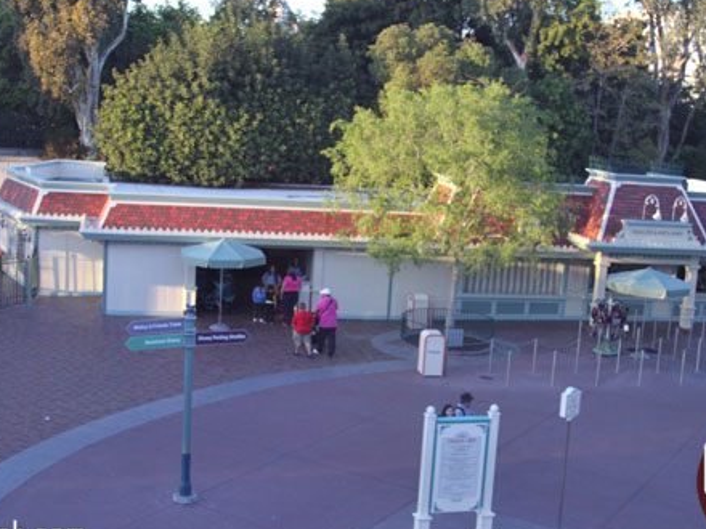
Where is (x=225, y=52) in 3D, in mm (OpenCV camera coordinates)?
(-4696, -7831, 30276)

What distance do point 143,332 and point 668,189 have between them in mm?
17729

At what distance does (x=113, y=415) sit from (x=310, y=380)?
4.24 meters

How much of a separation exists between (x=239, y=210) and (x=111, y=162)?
9705 mm

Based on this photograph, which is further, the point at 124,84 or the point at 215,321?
the point at 124,84

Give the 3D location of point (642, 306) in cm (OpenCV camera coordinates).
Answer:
(881, 129, 2497)

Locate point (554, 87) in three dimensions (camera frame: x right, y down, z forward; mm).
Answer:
(9092, -8002, 36956)

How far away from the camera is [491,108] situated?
19155mm

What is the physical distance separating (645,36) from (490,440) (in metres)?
33.3

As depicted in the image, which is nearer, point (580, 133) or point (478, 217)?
point (478, 217)

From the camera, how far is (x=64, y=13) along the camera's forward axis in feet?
114

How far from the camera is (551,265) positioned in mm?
24109

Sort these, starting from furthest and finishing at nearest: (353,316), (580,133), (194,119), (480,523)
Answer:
1. (580,133)
2. (194,119)
3. (353,316)
4. (480,523)

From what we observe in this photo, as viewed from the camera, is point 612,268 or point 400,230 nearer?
point 400,230

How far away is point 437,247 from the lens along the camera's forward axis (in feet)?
65.5

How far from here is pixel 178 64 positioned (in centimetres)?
2979

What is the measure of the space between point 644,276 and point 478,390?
6171mm

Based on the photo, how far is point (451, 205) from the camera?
19.3m

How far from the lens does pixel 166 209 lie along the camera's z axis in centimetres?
2204

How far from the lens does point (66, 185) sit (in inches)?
933

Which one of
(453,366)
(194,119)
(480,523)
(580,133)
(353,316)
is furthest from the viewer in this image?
(580,133)

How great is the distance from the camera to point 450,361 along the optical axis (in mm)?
19108

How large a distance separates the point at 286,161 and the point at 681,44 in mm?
19986
